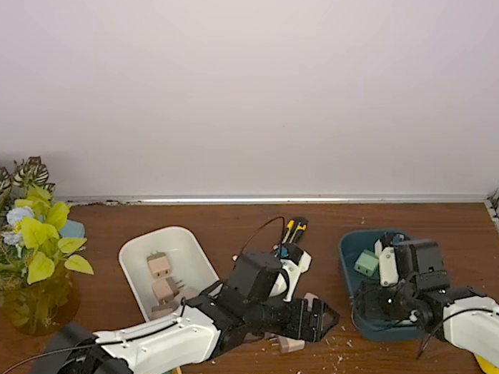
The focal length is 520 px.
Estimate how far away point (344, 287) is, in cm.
100.4
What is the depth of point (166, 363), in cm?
59.5
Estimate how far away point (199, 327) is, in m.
0.647
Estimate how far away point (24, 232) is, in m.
0.828
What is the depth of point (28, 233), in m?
0.829
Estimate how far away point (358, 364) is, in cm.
96.5
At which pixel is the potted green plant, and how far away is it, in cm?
(8, 231), 84.8 cm
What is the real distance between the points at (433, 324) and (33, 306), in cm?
72.1
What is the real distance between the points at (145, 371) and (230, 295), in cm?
20.7
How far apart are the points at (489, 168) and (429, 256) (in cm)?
56.1
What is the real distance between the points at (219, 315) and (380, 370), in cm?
41.0
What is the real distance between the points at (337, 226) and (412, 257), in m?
0.439
